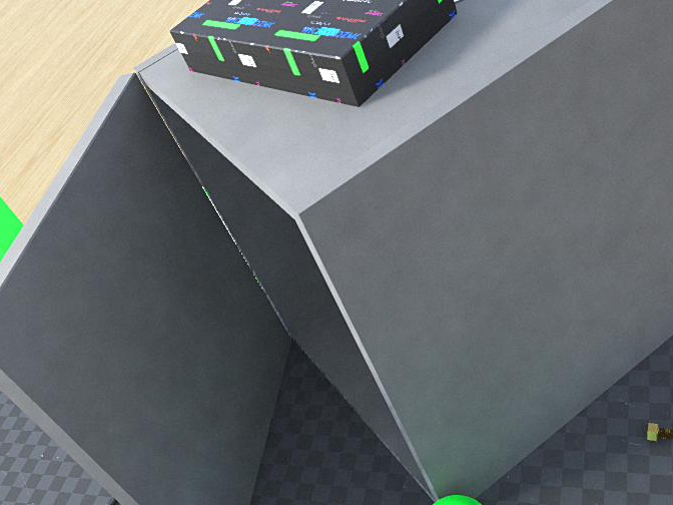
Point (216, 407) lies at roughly 0.621 m from the camera.
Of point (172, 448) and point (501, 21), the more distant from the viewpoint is point (172, 448).
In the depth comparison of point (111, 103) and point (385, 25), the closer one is point (385, 25).
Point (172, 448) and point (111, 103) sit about 0.249 m from each other.
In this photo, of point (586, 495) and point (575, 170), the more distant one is point (586, 495).
